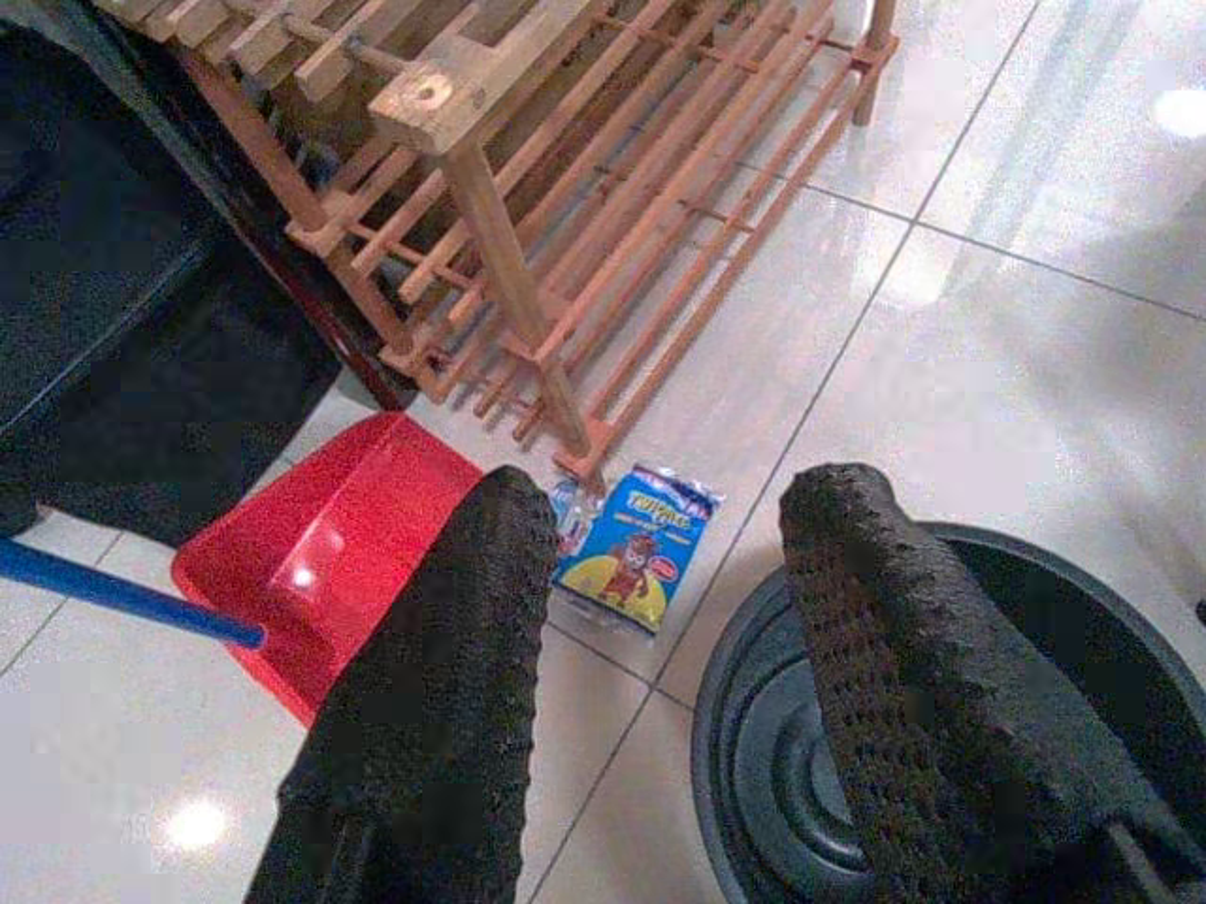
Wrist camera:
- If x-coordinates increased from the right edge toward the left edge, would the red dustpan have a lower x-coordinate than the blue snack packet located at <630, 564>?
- no
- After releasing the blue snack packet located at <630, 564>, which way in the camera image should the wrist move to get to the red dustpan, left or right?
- left
